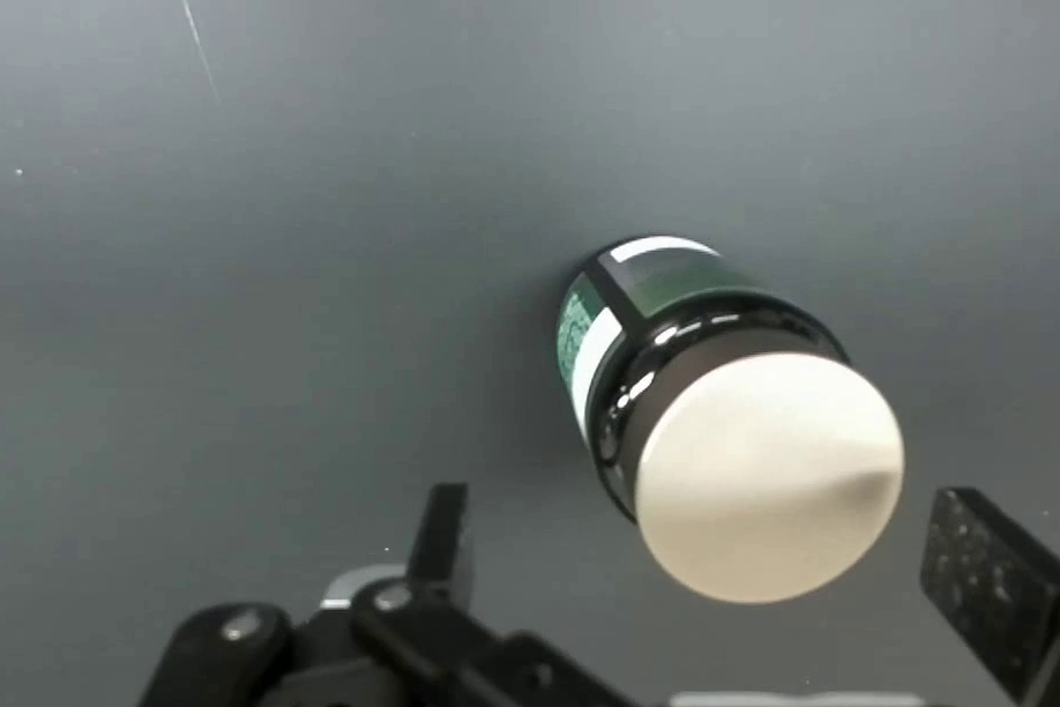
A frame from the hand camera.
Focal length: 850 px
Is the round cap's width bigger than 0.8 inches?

Yep.

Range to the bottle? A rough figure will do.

About 6 inches.

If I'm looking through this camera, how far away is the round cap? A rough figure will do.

About 6 inches.

